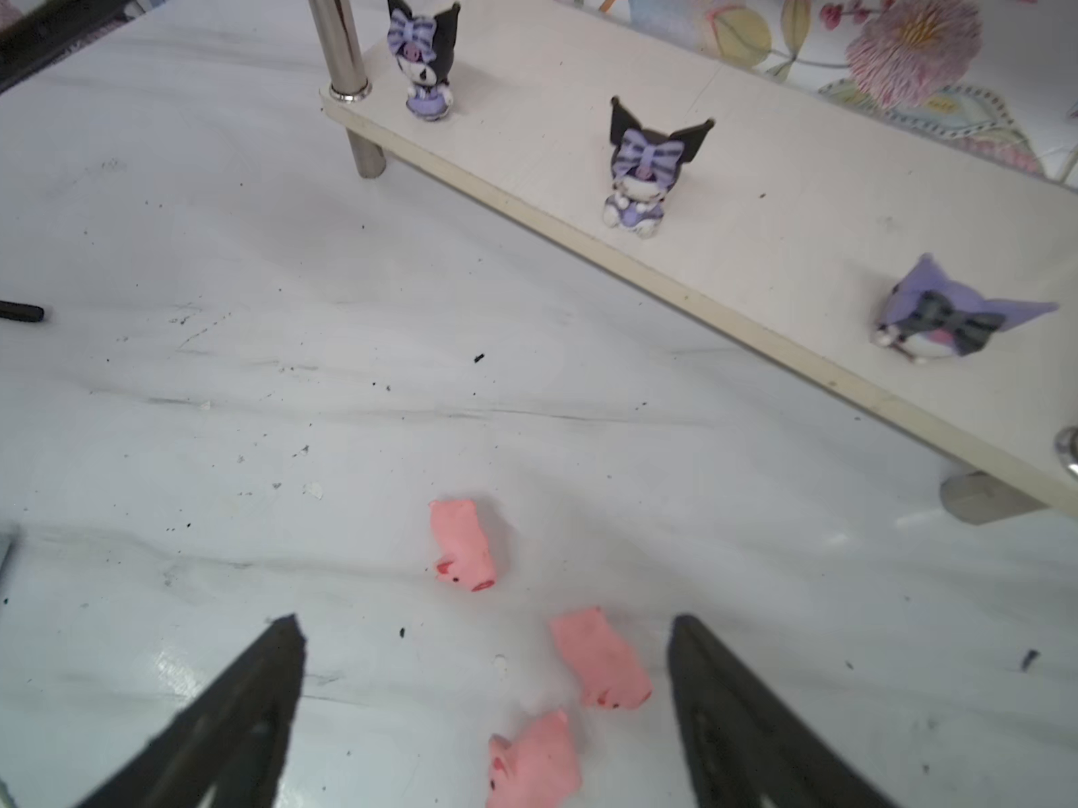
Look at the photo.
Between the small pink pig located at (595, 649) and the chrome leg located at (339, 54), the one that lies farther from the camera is the chrome leg.
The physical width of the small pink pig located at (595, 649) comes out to 3 cm.
